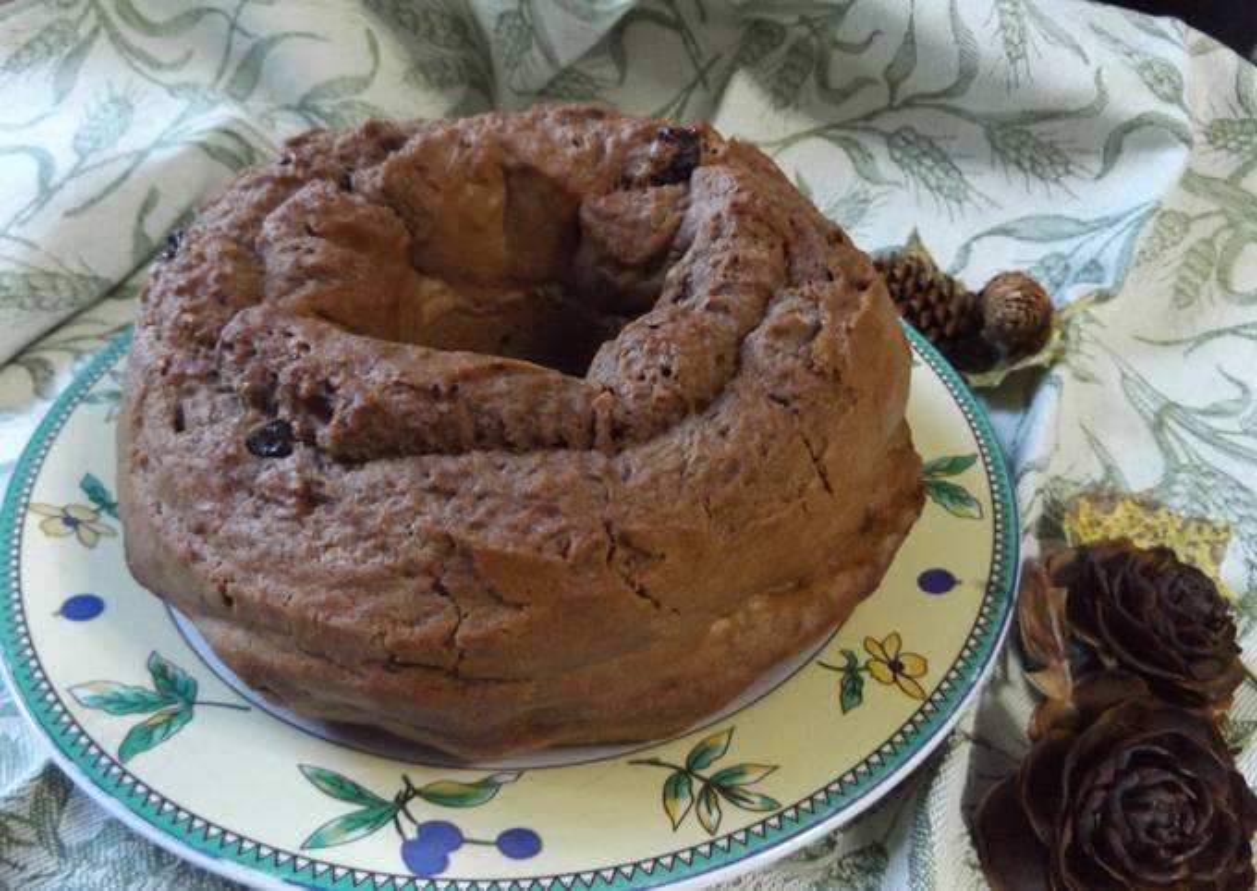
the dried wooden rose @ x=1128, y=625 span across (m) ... 0.060
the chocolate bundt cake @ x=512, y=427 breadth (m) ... 0.202
